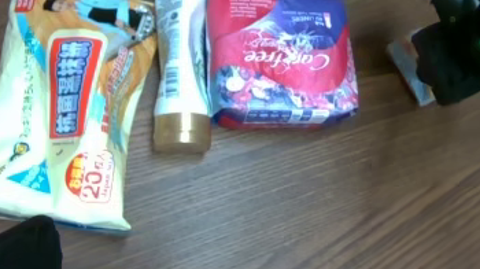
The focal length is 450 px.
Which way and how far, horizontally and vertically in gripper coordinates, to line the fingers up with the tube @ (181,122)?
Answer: Left by 83mm and down by 113mm
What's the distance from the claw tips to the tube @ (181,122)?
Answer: Around 275mm
